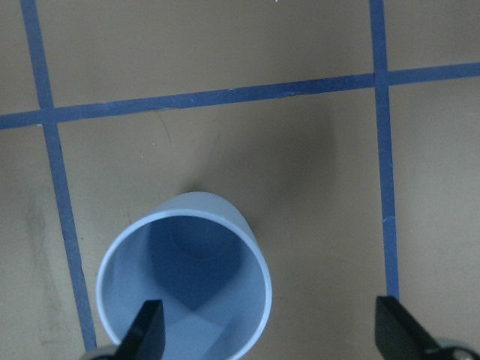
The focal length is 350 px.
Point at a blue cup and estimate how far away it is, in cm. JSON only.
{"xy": [184, 277], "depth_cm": 23.7}
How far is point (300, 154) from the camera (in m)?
0.25
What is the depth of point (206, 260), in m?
0.26
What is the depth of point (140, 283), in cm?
19.8
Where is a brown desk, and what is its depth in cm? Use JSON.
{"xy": [225, 46], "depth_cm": 23.8}
